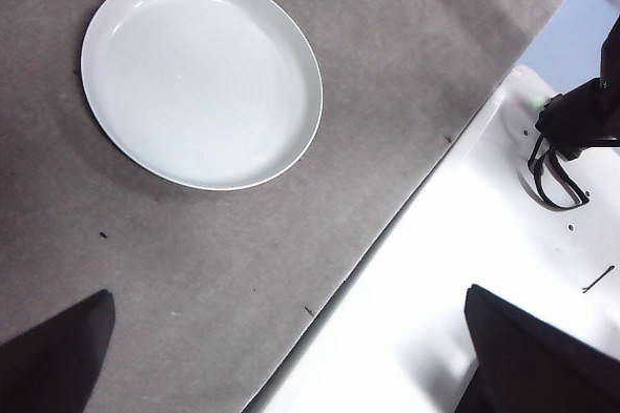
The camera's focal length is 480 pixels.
### In the approach direction, what's the distance between the fingertips and the plate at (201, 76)? Use cm.
Moving straight along its axis, the tool tip reaches the level of the plate after 28.4 cm.

### Is the plate located on the left relative to the gripper in this image? (yes/no)
Yes

### Determine, in the wrist camera frame, whether the TCP must shift up or down to point straight at the plate.
For the jaws to point directly at the plate, the camera frame direction is up.

